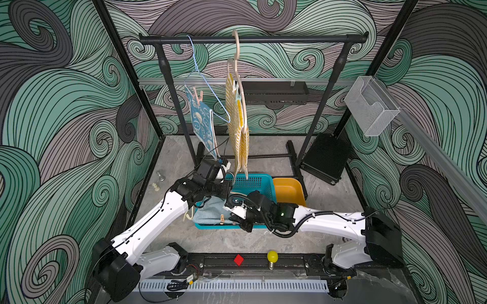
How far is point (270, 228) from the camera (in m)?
0.57
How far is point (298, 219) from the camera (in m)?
0.53
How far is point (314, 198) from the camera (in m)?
0.95
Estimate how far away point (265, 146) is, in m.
1.18
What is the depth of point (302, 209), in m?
0.55
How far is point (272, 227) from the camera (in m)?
0.57
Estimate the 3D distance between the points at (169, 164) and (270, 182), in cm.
59.8
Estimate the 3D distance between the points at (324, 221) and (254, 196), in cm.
20.7
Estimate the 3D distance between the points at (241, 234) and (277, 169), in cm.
41.5
